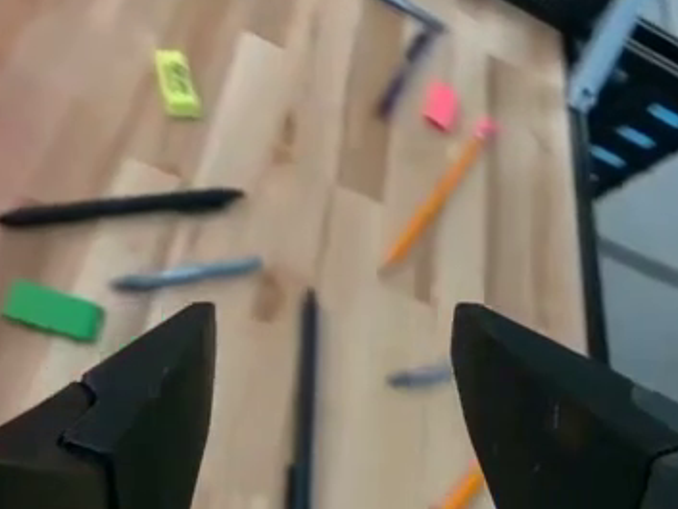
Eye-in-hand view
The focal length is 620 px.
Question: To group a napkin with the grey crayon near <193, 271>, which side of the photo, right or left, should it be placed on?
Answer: Left.

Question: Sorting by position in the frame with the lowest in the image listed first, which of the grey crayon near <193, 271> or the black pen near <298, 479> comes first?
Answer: The black pen.

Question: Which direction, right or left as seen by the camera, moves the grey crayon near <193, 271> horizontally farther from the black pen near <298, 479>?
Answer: Left.

